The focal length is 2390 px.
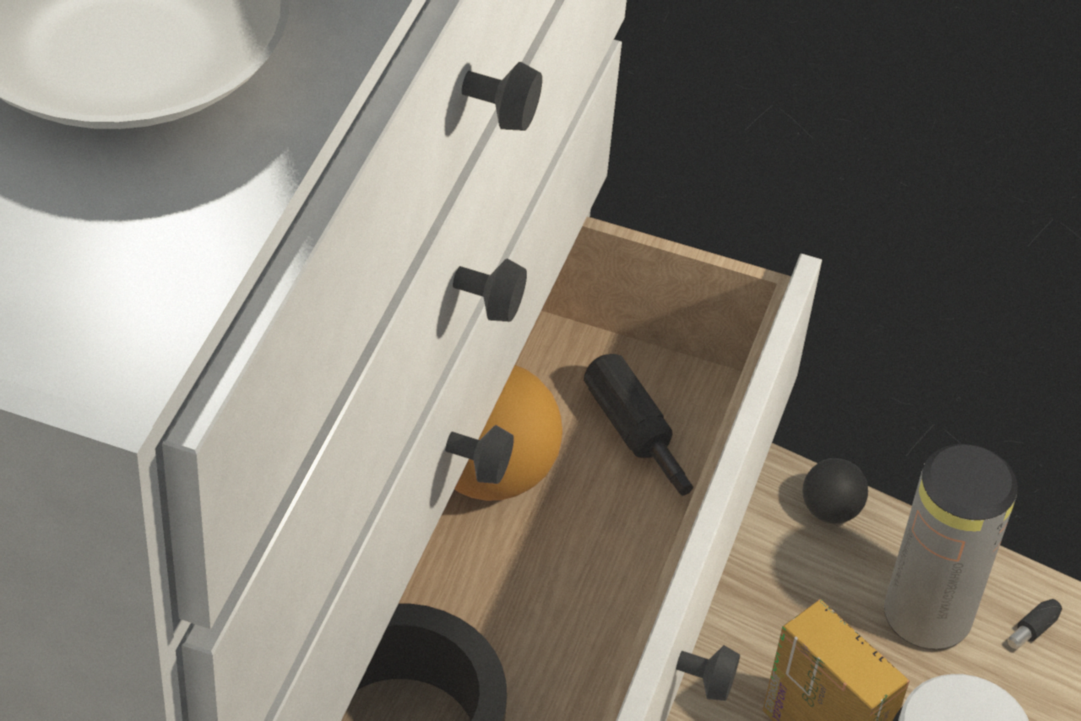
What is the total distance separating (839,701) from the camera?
129.5cm

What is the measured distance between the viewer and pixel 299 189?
0.82m

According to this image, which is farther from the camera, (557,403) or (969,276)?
(969,276)

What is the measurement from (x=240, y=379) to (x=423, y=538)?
36.0 cm

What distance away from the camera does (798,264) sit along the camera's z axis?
129.3 centimetres

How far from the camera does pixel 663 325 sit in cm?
136.4

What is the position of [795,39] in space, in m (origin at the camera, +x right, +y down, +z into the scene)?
(0.318, -0.400, 2.976)

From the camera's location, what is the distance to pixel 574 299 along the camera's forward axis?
1.37m

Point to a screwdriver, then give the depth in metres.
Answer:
(634, 414), 1.309 metres

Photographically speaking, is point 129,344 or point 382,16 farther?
point 382,16

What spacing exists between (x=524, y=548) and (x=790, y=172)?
1603mm

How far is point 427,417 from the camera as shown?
1.06 metres

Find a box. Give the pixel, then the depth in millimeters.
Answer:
[830,673], 1288 millimeters

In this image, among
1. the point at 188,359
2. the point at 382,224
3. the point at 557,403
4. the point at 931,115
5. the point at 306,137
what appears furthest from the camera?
the point at 931,115

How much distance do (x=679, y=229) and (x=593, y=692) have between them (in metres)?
1.56

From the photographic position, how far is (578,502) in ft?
4.26

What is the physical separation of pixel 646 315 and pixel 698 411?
0.209 feet

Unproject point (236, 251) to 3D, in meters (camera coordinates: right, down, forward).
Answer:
(-0.101, -0.036, 0.794)

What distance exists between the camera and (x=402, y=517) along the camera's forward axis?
1.07 meters
